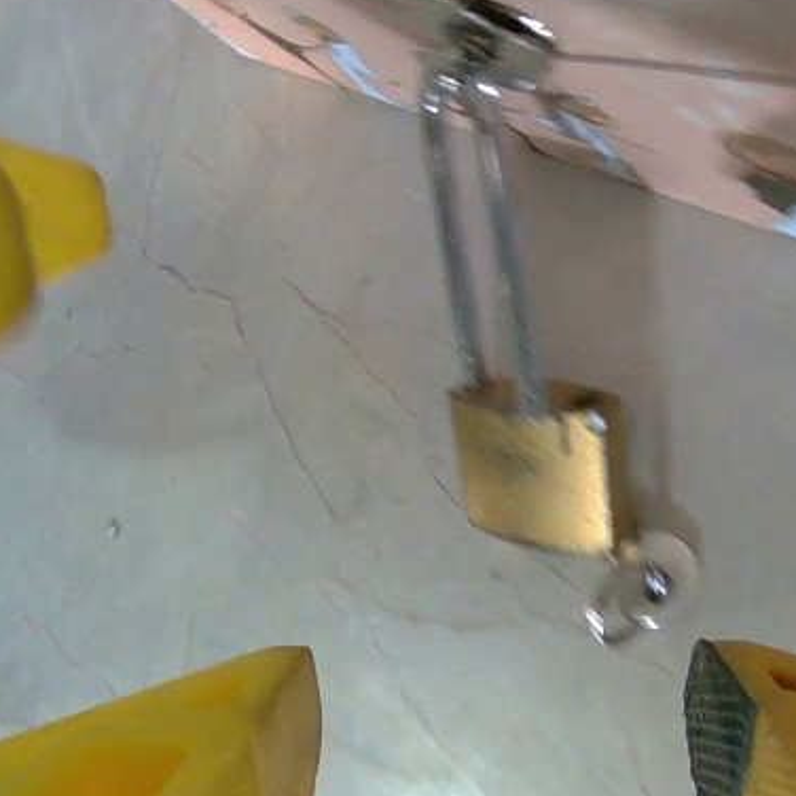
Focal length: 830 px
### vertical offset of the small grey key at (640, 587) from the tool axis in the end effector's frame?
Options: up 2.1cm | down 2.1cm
down 2.1cm

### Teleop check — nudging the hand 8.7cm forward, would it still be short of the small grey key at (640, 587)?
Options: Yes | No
No

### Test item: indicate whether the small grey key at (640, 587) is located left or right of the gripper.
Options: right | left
right

